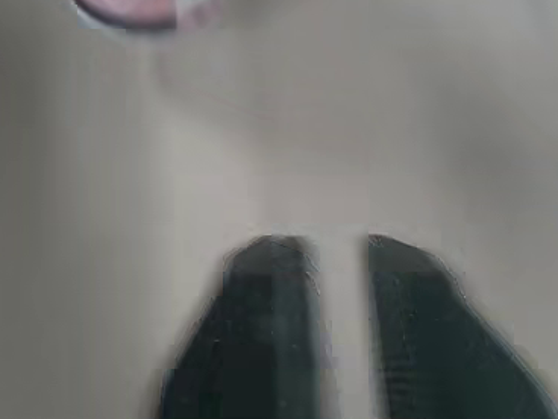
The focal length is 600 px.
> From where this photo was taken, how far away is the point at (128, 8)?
Around 8.1 in
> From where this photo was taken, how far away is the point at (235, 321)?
Around 2.7 in
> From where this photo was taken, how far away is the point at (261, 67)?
Around 9.8 in
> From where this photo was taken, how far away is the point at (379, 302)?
Around 2.9 in
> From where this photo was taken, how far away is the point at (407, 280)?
Around 3.0 in
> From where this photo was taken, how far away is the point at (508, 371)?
Around 2.6 in
